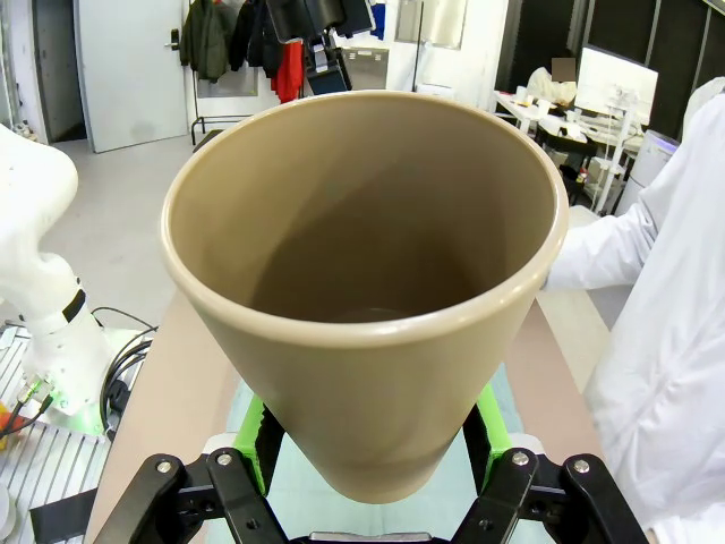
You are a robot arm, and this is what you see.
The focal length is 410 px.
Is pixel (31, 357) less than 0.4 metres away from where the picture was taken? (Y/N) N
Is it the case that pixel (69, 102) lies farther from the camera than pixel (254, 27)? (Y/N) Y
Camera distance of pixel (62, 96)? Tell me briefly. Around 3.50 metres.
